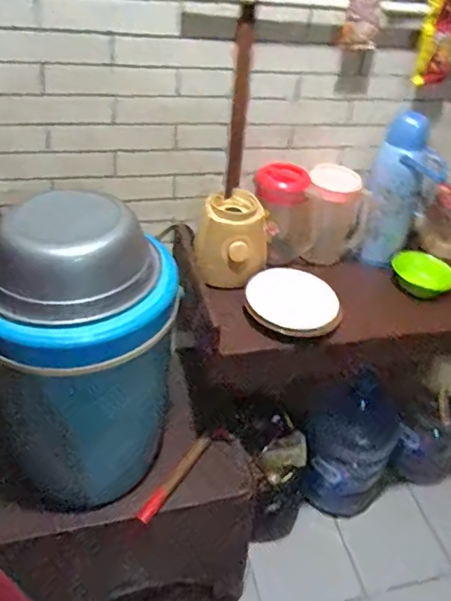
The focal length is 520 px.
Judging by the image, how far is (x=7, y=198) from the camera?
43.85 inches

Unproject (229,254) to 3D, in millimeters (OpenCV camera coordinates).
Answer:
(9, -105, 1153)

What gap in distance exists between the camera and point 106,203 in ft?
2.924

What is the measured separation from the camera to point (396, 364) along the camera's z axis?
1593 mm

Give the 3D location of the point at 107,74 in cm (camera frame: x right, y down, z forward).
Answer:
(-24.0, -46.0, 101.7)

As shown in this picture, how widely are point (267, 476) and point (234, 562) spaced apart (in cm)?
23.0

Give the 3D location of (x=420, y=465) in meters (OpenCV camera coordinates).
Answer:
(0.663, 0.549, 1.842)

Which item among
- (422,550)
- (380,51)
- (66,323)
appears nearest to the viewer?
(66,323)

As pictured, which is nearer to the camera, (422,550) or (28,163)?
(28,163)

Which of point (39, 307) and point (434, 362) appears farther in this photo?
point (434, 362)

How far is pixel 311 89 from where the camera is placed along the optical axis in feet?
3.652

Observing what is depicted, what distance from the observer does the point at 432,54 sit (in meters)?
1.076

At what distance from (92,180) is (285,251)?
496 millimetres

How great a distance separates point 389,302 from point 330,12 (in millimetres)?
717

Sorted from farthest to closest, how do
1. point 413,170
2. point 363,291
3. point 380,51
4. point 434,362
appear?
point 434,362 → point 363,291 → point 413,170 → point 380,51

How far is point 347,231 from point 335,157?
0.192 metres

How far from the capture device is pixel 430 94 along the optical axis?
3.902 ft

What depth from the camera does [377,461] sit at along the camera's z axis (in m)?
1.617

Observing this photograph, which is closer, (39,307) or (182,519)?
(39,307)

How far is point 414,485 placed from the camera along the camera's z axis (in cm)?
185.1

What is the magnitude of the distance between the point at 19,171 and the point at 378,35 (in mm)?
817

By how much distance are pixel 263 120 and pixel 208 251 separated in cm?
32.8

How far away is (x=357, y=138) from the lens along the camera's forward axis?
4.114 feet
